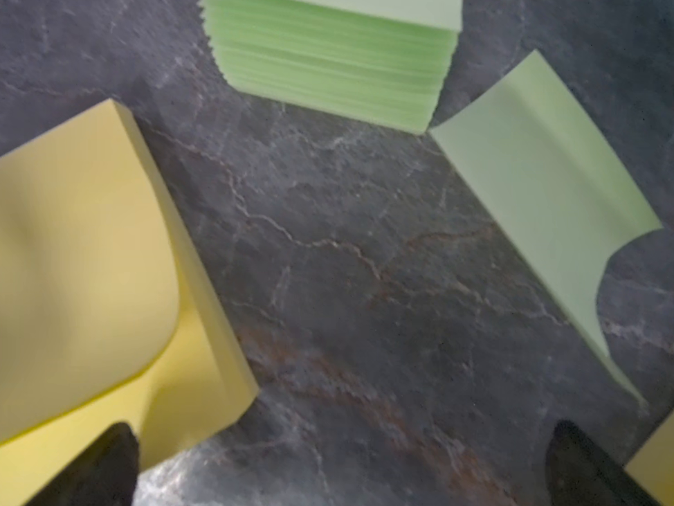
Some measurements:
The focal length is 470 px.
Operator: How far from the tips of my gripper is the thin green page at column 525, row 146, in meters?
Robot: I estimate 0.082 m.
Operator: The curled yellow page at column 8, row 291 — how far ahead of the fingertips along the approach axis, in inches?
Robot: 1.1 in.
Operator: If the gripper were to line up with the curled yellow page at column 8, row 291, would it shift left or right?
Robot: From what I can see, left.
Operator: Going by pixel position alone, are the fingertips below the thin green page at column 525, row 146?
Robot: Yes.
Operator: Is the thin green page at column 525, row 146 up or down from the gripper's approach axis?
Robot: Go up.
